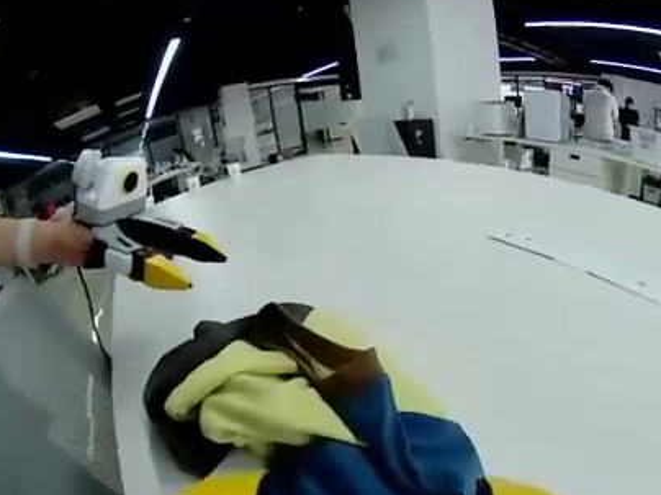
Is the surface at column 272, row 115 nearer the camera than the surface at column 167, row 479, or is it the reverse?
the surface at column 167, row 479
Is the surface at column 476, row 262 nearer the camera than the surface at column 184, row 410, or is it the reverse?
the surface at column 184, row 410
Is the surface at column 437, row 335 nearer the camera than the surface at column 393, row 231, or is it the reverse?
the surface at column 437, row 335
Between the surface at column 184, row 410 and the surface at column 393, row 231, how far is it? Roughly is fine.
about 473 mm
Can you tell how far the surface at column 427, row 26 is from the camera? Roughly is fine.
about 2505 mm
